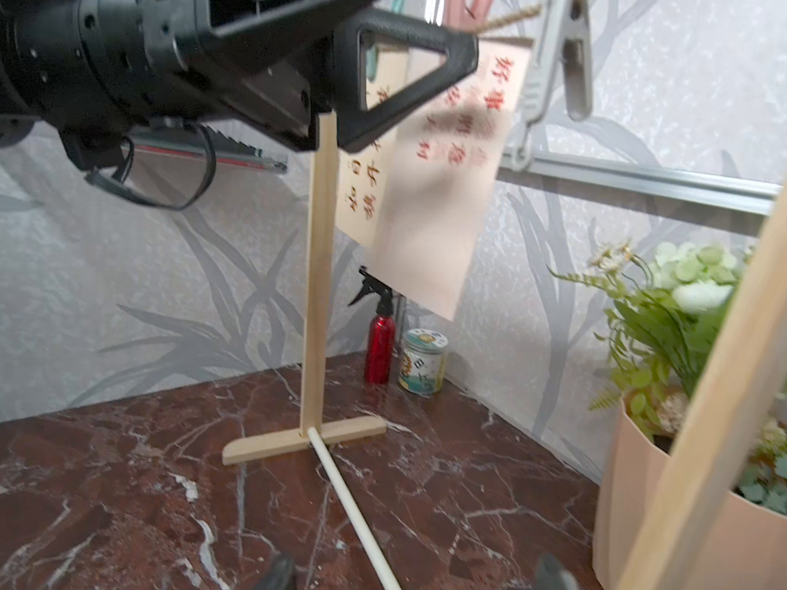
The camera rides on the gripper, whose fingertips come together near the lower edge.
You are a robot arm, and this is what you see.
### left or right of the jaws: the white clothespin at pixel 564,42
right

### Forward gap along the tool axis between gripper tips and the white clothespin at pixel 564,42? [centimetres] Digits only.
15

